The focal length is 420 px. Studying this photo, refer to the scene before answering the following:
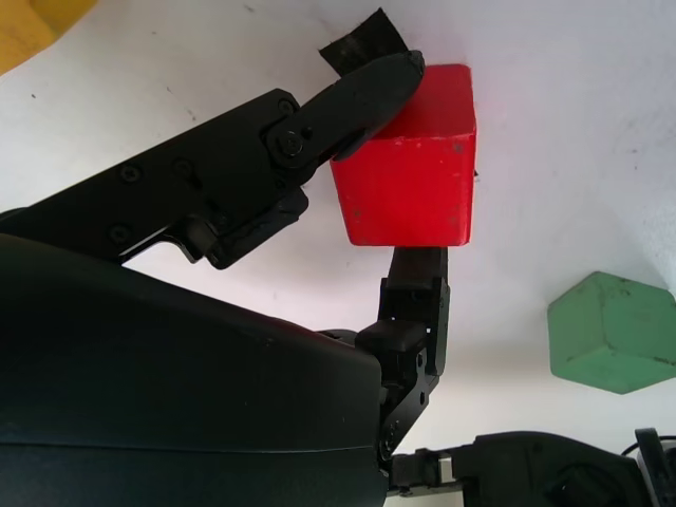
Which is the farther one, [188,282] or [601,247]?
[188,282]

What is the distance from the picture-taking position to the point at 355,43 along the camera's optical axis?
155 mm

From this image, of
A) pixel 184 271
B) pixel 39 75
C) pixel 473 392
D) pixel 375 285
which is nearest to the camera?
pixel 39 75

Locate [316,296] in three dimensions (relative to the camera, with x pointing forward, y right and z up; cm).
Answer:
(33.4, -2.5, -3.4)

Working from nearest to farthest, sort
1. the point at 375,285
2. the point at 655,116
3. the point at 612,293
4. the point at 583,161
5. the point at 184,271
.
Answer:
1. the point at 655,116
2. the point at 583,161
3. the point at 612,293
4. the point at 375,285
5. the point at 184,271

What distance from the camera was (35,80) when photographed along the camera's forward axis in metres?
0.20

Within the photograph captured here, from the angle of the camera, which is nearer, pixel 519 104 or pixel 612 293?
pixel 519 104

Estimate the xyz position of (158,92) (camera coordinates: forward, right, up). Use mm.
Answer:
(192, -88, 76)

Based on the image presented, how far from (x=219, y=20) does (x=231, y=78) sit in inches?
0.98

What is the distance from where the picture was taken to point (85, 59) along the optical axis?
0.608 feet

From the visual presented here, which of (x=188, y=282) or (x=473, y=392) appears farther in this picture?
(x=473, y=392)

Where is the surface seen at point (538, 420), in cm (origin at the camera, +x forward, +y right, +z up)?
(47.5, 22.0, -19.2)

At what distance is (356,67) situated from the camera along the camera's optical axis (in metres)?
0.16

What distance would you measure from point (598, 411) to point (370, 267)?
1.004 feet

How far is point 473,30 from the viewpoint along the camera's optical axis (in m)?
0.14

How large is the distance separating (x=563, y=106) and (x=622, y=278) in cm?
12.4

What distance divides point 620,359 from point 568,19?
0.549ft

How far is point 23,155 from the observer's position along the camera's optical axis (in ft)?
0.83

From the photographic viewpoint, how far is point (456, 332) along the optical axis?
13.12 inches

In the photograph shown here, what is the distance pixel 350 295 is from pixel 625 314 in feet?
0.58

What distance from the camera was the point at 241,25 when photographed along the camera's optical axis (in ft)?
0.52

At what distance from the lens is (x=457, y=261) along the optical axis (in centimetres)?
25.4

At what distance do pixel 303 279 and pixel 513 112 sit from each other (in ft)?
0.64
